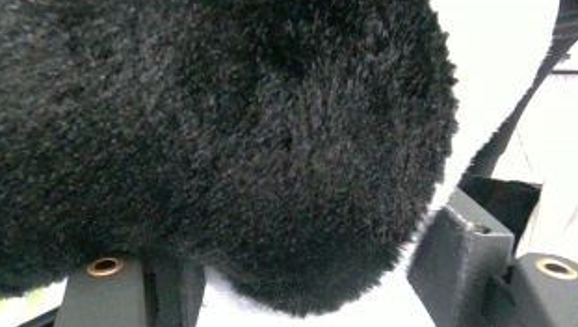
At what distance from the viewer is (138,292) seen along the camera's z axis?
62mm

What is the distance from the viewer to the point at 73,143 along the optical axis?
0.208 ft

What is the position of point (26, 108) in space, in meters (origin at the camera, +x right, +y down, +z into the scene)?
(-0.040, -0.008, 0.059)

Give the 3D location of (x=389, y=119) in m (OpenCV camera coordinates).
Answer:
(0.017, -0.007, 0.070)

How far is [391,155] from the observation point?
72 millimetres

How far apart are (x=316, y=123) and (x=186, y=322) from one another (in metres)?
0.046

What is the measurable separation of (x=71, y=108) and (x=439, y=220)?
0.231 ft

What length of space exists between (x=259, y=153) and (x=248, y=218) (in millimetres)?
12

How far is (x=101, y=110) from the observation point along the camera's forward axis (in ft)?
0.209

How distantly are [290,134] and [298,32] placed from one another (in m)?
0.017

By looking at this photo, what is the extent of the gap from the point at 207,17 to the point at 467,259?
0.062m

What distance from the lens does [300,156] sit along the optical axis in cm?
6.9

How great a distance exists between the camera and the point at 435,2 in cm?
6.5

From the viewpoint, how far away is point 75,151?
0.064 m

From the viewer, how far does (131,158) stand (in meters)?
0.067

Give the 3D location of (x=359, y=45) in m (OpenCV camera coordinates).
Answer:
(0.011, -0.019, 0.066)

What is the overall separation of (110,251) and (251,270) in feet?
0.086

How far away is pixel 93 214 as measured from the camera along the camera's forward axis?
0.069 metres
